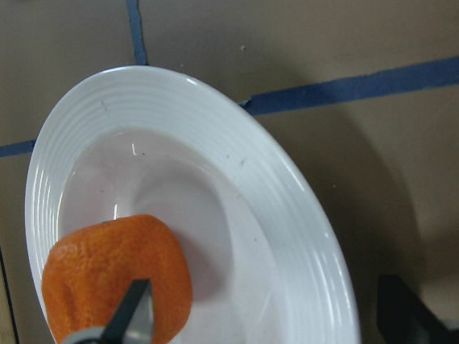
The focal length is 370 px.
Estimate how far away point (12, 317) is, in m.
0.370
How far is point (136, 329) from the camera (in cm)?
11.5
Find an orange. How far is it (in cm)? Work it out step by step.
Pixel: (93, 263)
Opposite edges: (43, 279), (190, 279)
Span in the image = 190 − 43 = 147 px
Physical span ≈ 7.2 cm
Depth = focal length × physical span / span in the image = 370 × 7.2 / 147 = 18.1 cm
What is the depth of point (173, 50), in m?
0.206
